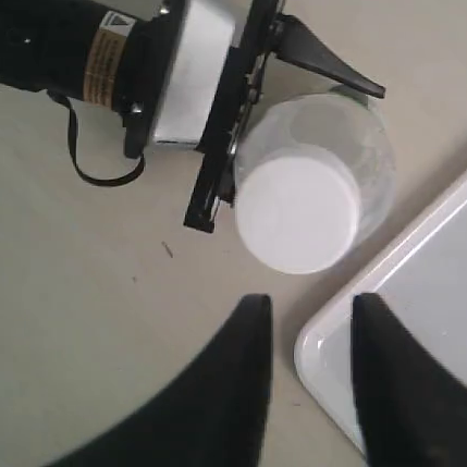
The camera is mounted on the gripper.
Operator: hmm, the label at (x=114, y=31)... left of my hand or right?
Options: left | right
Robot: left
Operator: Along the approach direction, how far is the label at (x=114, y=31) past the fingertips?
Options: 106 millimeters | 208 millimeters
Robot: 208 millimeters
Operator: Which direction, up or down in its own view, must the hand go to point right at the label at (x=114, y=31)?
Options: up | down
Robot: up
